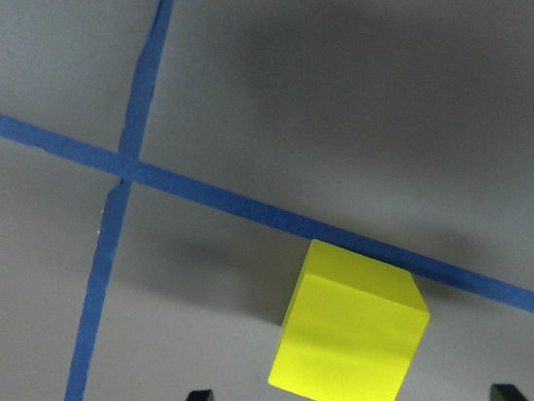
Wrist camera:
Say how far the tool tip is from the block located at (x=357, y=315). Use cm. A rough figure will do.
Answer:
3 cm
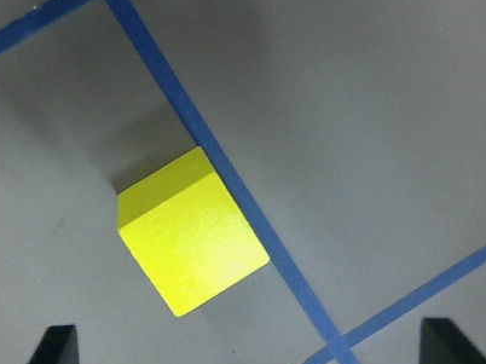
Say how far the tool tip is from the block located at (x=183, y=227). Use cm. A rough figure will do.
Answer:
8 cm
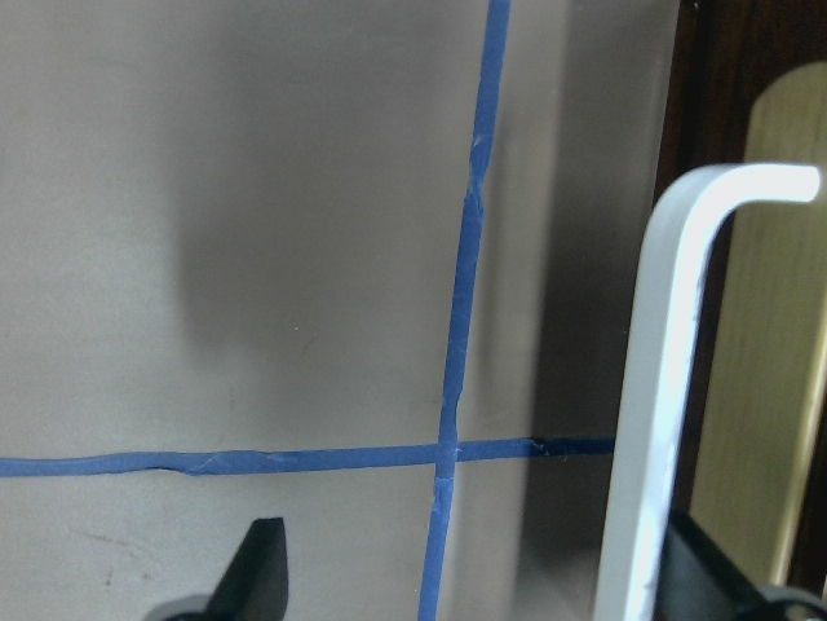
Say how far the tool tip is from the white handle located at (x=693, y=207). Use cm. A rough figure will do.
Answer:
11 cm
